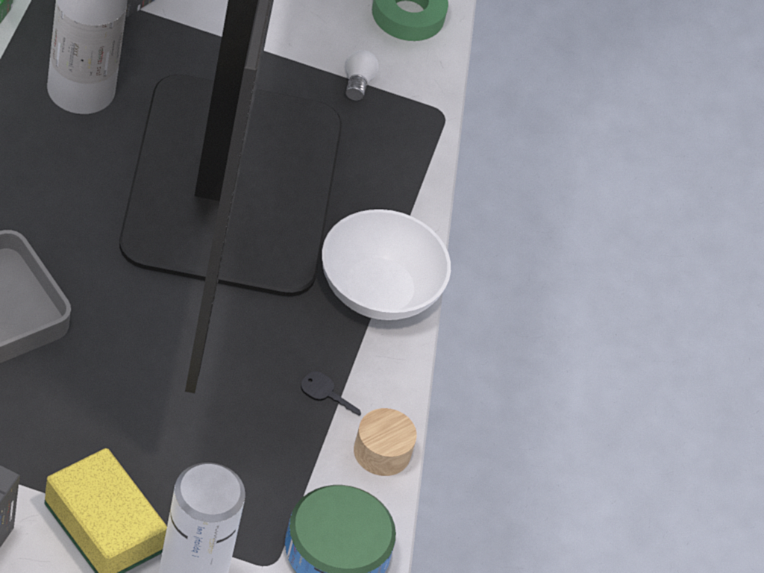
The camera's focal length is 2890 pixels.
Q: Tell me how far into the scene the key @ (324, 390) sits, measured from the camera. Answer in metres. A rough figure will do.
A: 2.4
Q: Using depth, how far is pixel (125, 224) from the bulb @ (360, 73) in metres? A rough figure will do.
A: 0.3
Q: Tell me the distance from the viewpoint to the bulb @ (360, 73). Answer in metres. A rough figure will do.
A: 2.6
